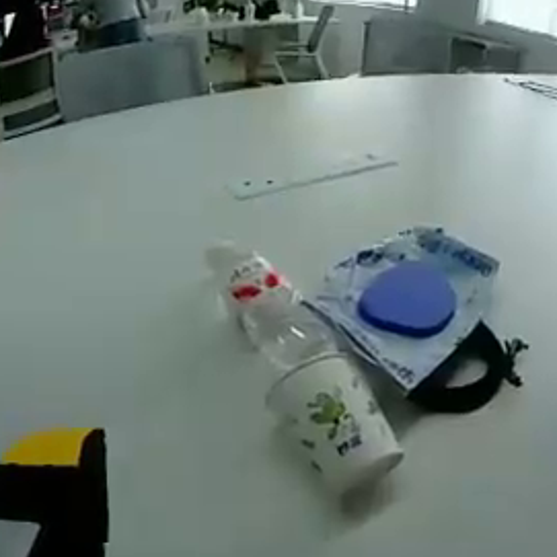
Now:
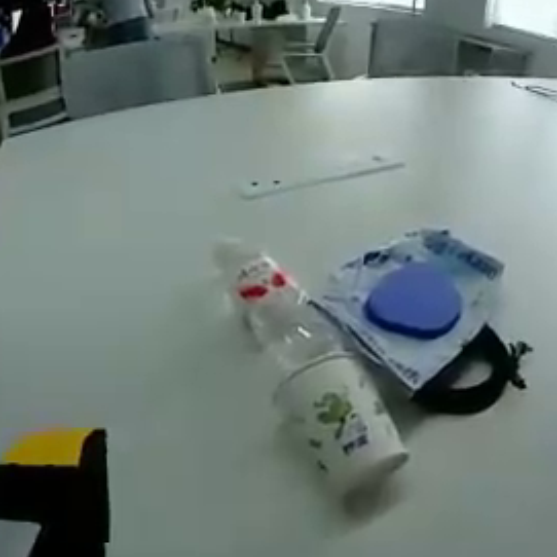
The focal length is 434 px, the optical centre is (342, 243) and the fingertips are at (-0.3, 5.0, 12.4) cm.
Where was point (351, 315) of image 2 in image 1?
[344, 314]
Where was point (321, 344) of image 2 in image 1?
[315, 344]
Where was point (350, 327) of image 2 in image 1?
[343, 327]
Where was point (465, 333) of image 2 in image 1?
[459, 331]
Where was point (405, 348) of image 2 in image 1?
[400, 347]
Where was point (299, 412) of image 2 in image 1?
[293, 412]
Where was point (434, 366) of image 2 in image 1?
[429, 365]
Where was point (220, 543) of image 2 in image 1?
[214, 544]
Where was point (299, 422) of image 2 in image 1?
[292, 423]
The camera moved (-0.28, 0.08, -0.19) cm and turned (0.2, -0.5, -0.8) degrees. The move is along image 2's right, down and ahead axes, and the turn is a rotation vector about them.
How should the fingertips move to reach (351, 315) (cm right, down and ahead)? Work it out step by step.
In image 1: (344, 314)
Lens distortion: small
Corrected for the turn = (344, 314) rotated by (-0.2, 0.5, 0.8) degrees = (347, 316)
Shift in x = 347 - 351 = -4 px, too small to triangulate
Estimated depth ≈ 34.0 cm
Right of the camera = (x - centre x) × depth / focal length = (351 - 342) × 34.0 / 434 = 0.7 cm
Down from the camera = (y - centre y) × depth / focal length = (315 - 243) × 34.0 / 434 = 5.6 cm
From the fingertips = (right, down, depth) - fingertips = (0.7, 5.6, 34.0) - (-0.3, 5.0, 12.4) = (1.0, 0.6, 21.6) cm
If I closed now, would that point be between the fingertips? no
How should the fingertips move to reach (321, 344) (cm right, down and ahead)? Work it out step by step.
In image 1: (315, 344)
Lens distortion: small
Corrected for the turn = (315, 344) rotated by (-0.2, 0.5, 0.8) degrees = (317, 345)
Shift in x = 317 - 321 = -4 px, too small to triangulate
Estimated depth ≈ 33.7 cm
Right of the camera ≈ -1.7 cm
Down from the camera ≈ 8.0 cm
From the fingertips = (right, down, depth) - fingertips = (-1.7, 8.0, 33.7) - (-0.3, 5.0, 12.4) = (-1.4, 3.0, 21.3) cm
If I closed now, would that point be between the fingertips? no
